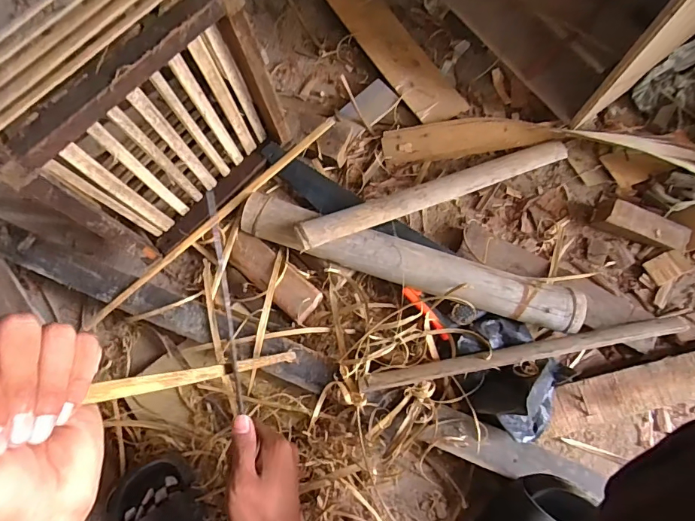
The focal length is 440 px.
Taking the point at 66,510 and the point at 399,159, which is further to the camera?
the point at 399,159

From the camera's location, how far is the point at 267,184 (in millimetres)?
708

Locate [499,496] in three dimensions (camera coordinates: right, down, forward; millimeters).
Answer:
(207, 321, 595)

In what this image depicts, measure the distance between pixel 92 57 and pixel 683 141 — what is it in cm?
85.3

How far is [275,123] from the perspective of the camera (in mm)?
642

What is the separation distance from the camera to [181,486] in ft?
1.921

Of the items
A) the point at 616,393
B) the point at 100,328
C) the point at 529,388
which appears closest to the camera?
the point at 529,388

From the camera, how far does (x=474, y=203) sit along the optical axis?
0.742 m

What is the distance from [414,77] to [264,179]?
333 millimetres

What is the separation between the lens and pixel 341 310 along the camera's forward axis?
68.4 cm

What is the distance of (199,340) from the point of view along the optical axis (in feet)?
2.100

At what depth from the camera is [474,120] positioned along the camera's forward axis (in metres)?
0.753

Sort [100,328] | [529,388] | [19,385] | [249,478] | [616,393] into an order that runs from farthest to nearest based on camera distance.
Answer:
[100,328]
[616,393]
[529,388]
[249,478]
[19,385]

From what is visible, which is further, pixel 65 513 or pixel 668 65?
pixel 668 65

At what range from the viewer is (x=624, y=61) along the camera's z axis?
1.957 feet

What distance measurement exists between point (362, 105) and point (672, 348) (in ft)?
2.044

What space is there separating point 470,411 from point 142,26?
23.56 inches

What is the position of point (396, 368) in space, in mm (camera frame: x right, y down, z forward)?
(69, 153, 619)

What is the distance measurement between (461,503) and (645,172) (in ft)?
1.974

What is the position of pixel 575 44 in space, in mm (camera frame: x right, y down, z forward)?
(394, -373, 756)

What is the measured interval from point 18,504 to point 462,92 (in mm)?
811

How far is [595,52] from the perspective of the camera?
2.432 feet

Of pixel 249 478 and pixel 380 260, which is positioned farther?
pixel 380 260
